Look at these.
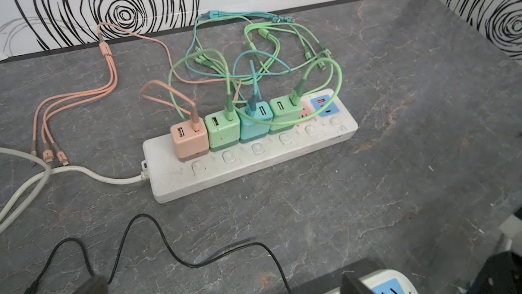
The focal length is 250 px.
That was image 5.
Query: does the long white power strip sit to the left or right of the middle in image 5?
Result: Left.
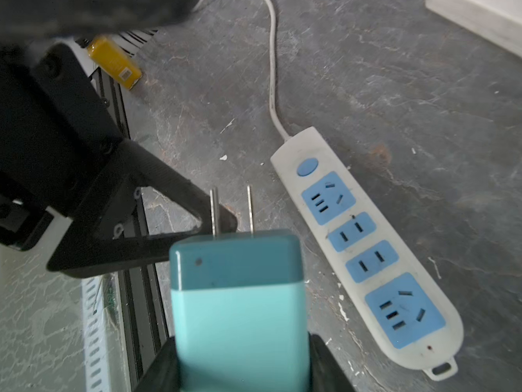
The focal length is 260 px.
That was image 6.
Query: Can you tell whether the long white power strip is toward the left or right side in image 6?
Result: Right.
